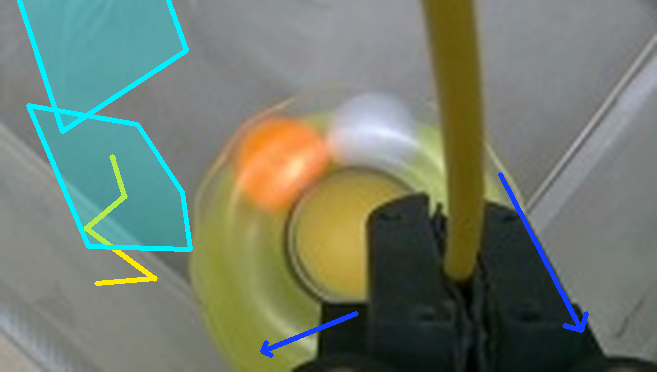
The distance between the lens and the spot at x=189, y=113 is 33cm.
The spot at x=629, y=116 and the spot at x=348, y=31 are 13cm apart.
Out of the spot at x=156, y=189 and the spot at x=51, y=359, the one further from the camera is the spot at x=156, y=189.
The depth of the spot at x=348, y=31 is 34cm.
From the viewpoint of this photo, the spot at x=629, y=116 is 33cm away.
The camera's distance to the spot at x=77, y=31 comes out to 34cm.
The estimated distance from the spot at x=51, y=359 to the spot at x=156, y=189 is 20cm.
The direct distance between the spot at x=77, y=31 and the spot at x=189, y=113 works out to 6cm.
